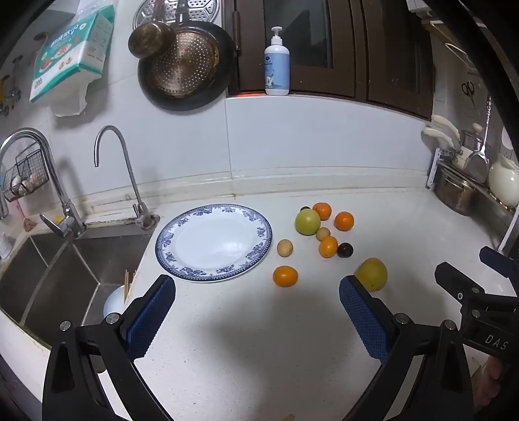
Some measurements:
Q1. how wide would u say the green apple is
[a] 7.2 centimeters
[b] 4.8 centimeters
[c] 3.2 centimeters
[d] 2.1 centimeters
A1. b

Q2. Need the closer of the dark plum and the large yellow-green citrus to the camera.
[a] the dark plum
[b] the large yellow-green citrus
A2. b

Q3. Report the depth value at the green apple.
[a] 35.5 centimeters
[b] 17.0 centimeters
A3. a

